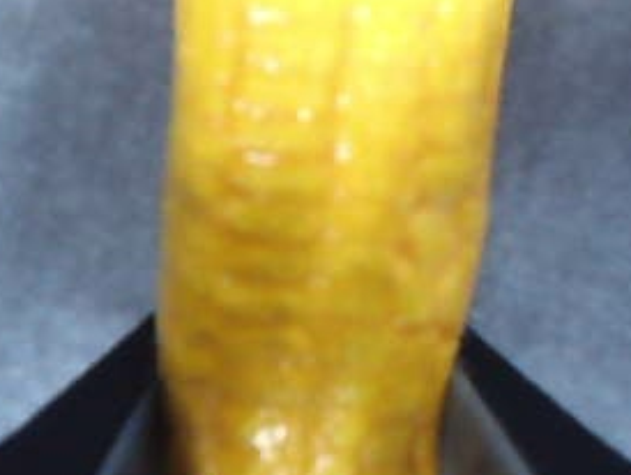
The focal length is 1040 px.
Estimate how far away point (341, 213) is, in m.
0.100
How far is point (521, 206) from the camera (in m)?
0.138
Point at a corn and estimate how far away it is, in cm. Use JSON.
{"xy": [344, 51], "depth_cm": 9.7}
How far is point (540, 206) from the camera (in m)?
0.138
